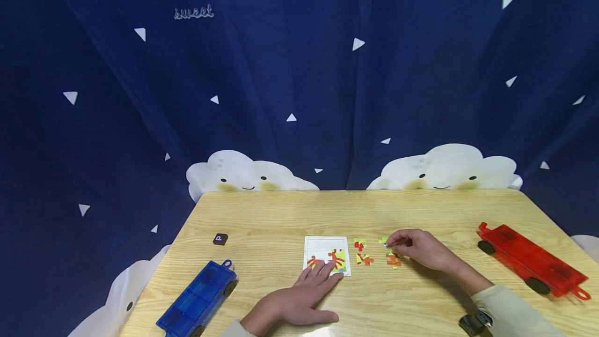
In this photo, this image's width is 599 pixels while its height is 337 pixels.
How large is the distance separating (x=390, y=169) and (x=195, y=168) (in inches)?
22.92

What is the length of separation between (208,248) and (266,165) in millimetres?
292

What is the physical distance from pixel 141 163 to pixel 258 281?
0.413 meters

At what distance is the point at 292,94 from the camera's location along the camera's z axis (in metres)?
0.479

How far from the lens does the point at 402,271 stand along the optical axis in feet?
1.631

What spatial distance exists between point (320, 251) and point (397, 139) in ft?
1.211

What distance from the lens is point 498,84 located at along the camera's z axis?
0.443m

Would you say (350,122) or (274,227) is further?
(274,227)

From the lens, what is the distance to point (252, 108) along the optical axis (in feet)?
1.672

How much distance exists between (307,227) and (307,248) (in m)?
0.070

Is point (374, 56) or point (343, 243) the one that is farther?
point (343, 243)

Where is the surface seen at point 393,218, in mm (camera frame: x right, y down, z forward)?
(268, 155, 620)

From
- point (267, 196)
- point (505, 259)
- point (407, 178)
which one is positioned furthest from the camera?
point (267, 196)

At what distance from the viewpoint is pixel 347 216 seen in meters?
0.639

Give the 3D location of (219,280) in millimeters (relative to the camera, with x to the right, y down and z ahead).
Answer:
(-166, 267, 480)

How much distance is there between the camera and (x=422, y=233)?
47.2 centimetres

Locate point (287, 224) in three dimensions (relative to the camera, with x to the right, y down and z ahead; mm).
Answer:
(-25, 176, 633)

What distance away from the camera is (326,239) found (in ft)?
1.894

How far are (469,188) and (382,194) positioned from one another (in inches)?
9.84

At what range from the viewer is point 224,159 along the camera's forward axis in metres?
0.651

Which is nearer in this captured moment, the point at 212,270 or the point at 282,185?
the point at 212,270

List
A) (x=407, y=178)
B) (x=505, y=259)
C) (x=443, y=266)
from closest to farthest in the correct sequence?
(x=443, y=266) → (x=505, y=259) → (x=407, y=178)

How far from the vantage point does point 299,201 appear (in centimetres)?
70.6
